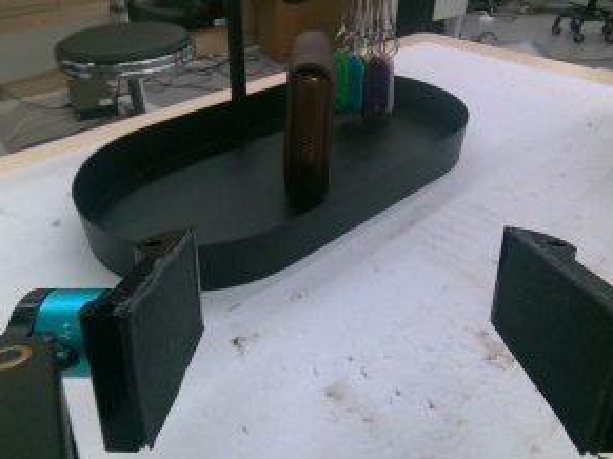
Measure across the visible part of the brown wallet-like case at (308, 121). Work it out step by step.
Actual span ~ 2.5 cm
Edge pixels: (287, 121), (332, 123)
Span in the image = sqrt((332 - 287)**2 + (123 - 121)**2) = 45 px
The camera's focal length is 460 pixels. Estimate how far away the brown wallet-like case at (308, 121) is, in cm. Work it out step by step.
Distance from the camera = focal length * actual span / span in the image = 460 * 2.5 / 45 = 25.6 cm
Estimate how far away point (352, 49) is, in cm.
35.6
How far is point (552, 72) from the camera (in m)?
0.506
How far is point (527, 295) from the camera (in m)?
0.097
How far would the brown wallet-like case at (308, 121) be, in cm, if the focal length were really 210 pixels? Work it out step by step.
Distance from the camera = focal length * actual span / span in the image = 210 * 2.5 / 45 = 11.7 cm
